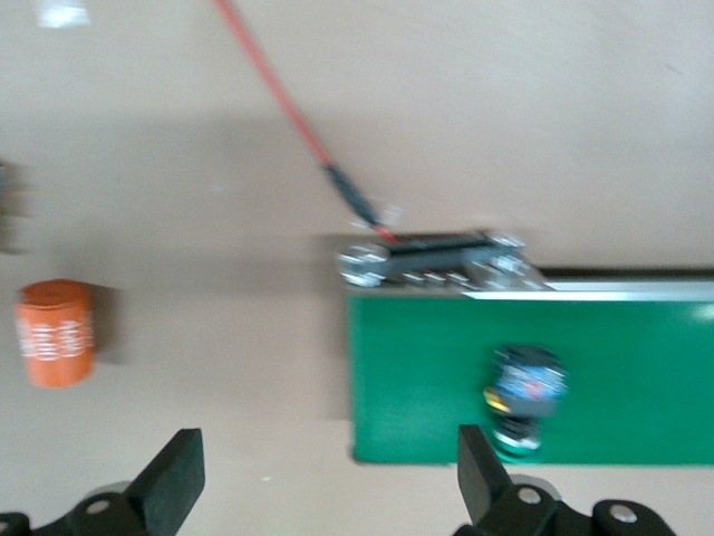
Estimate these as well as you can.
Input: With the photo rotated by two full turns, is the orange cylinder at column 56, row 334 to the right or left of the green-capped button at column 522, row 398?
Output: left
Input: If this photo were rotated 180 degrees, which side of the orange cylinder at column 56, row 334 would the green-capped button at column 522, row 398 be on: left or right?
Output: left
